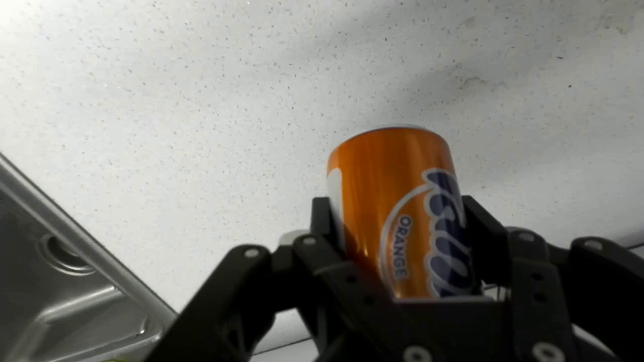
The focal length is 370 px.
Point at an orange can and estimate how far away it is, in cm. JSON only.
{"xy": [397, 176], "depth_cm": 14.0}
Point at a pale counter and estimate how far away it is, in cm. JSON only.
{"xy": [201, 121], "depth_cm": 41.1}
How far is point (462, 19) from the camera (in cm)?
35.3
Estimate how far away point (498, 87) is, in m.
0.390
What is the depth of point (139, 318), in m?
0.657
